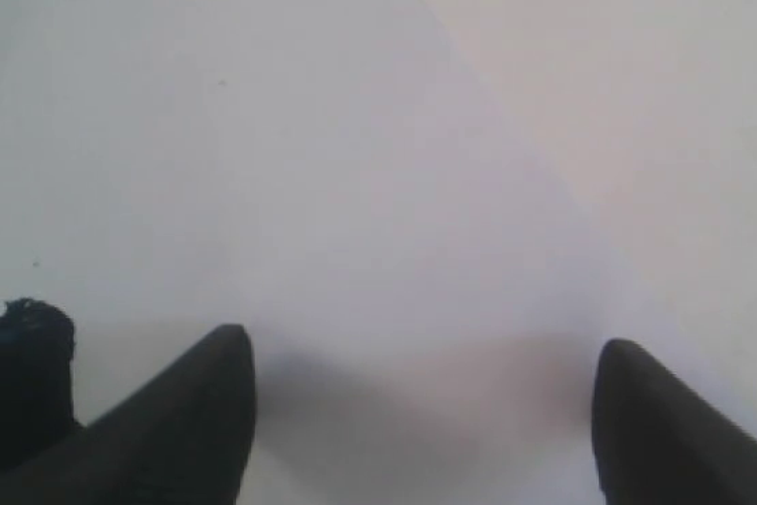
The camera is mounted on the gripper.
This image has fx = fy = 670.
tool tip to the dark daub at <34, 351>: 7.3 cm
